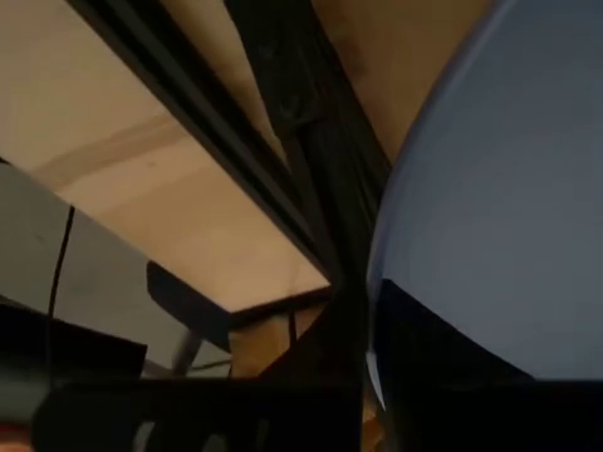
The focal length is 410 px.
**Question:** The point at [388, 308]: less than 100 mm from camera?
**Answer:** yes

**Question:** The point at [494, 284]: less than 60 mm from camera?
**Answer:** no

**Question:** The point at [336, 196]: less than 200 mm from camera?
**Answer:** yes

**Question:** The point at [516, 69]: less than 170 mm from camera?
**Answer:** yes

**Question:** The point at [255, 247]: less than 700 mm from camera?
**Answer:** yes

